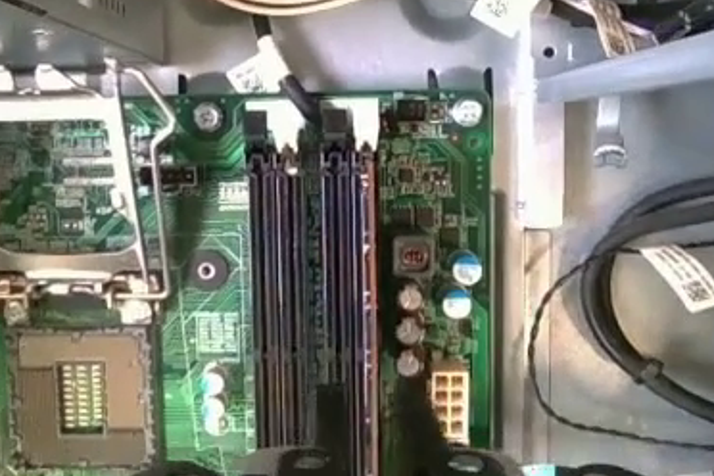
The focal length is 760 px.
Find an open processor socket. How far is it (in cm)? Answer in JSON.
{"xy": [77, 396], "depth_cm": 22.0}
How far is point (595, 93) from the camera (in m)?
0.165
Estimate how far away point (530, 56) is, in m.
0.214
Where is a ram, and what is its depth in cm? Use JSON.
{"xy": [369, 348], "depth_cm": 20.3}
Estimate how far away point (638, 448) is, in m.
0.229
